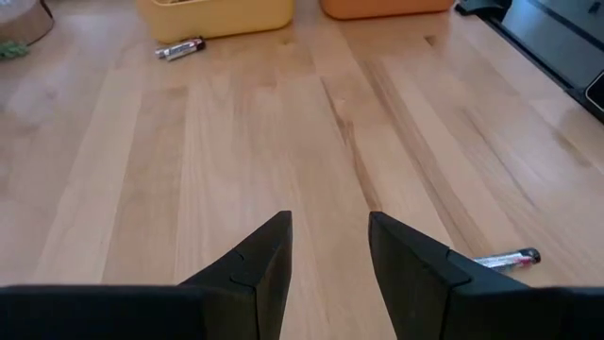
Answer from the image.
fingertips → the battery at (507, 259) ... 153 mm.
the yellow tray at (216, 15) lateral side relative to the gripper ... Left.
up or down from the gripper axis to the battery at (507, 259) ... Down.
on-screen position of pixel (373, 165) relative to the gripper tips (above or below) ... Above.
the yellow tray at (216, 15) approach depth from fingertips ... 302 mm.
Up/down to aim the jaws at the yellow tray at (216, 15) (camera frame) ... Up.
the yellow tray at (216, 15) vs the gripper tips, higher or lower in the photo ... Higher.
